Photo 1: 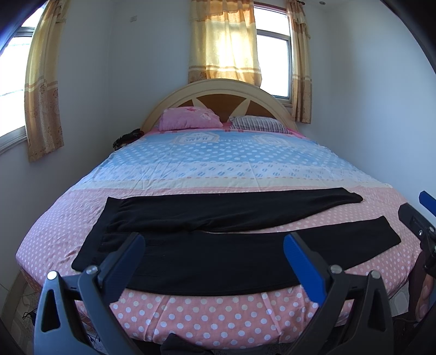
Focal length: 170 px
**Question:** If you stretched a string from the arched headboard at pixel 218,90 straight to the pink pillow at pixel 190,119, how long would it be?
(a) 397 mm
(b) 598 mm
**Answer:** (b) 598 mm

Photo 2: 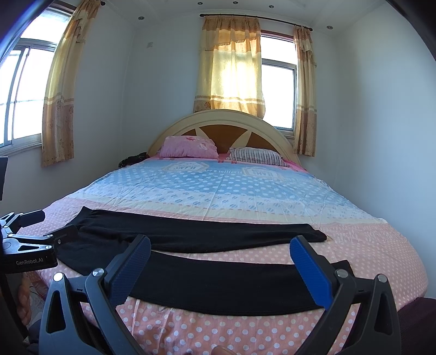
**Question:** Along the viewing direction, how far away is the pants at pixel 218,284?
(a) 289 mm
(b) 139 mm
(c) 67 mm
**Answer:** (a) 289 mm

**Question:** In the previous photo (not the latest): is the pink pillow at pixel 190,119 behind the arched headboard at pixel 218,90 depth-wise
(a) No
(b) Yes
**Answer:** (a) No

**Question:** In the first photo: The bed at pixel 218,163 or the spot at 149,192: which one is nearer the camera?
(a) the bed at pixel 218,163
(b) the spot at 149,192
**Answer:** (b) the spot at 149,192

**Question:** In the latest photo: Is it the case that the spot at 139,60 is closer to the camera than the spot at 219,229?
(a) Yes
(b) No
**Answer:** (b) No

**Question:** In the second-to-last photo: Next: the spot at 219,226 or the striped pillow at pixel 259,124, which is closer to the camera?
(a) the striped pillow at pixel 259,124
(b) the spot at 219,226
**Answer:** (b) the spot at 219,226

